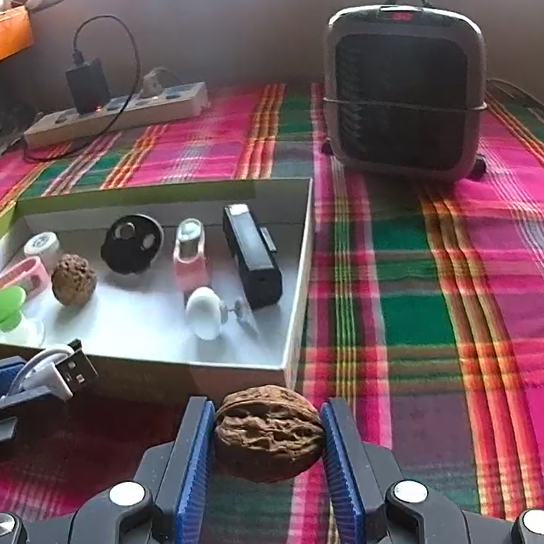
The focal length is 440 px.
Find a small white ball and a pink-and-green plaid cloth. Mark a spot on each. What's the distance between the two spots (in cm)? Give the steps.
Small white ball: at (204, 310), depth ≈ 21.0 cm
Pink-and-green plaid cloth: at (510, 329), depth ≈ 20.3 cm
Offset in the image plane ≈ 15.9 cm
Depth offset = 21.0 − 20.3 = 0.7 cm
Total distance = √(offset in the image plane² + depth offset²) = √(15.9² + 0.7²) = 15.9 cm
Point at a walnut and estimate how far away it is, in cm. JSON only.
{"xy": [267, 431], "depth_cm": 10.5}
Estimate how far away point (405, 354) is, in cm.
20.3
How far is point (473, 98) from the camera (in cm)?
25.1
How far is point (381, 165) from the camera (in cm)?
31.0
